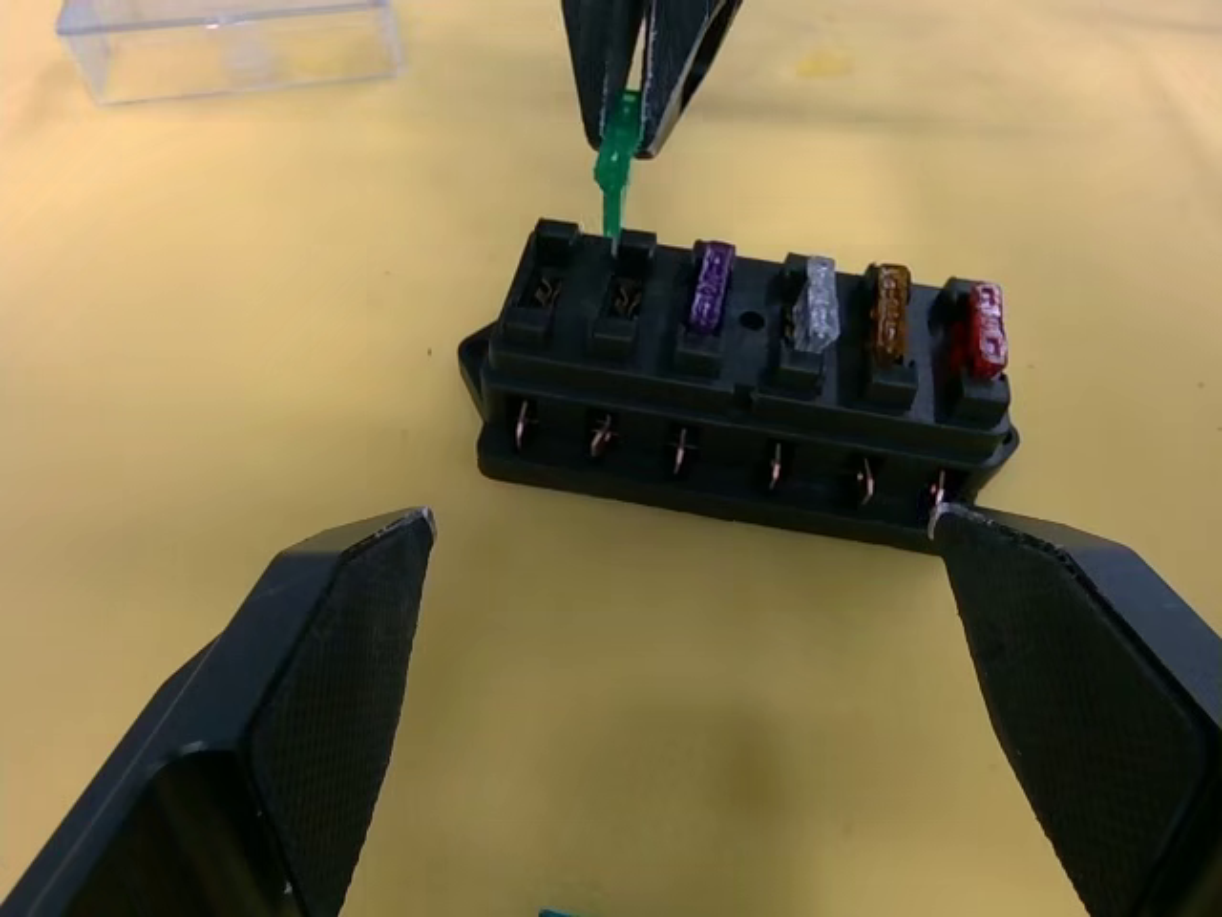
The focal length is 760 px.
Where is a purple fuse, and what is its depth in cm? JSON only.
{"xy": [718, 253], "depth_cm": 13.4}
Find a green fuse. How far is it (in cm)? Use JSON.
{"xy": [621, 134], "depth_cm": 11.1}
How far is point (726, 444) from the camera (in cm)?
13.5
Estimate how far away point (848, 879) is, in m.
0.105
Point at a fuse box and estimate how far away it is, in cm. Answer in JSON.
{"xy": [795, 392], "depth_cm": 12.7}
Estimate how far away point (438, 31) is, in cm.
24.7
